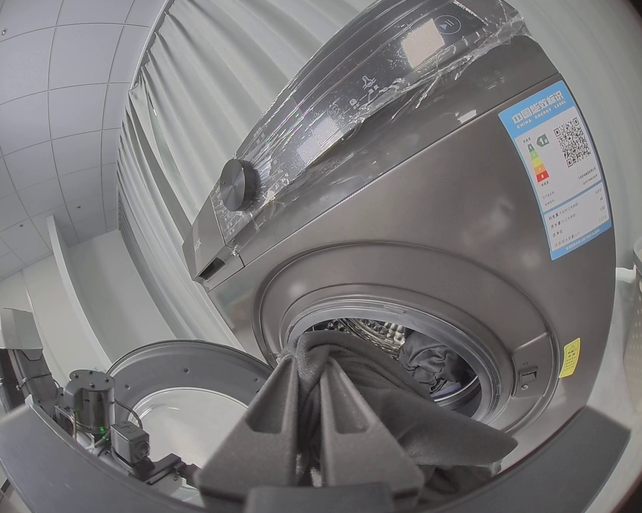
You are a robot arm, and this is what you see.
Operator: How far does point <419, 191> lie from the point of view of this shot?
A: 136 millimetres B: 193 millimetres
Robot: A
Operator: When you look at this photo, can you tell me which of the two, point <233, 253> or point <175, 173>, is positioned farther away from the camera that took it?
A: point <175, 173> B: point <233, 253>
Robot: A
Operator: hey which is further back, point <373, 140> or point <280, 338>
A: point <280, 338> B: point <373, 140>
Robot: A
Operator: Find the distance between point <194, 264> and the camera.
A: 357 millimetres B: 540 millimetres C: 236 millimetres
Robot: A
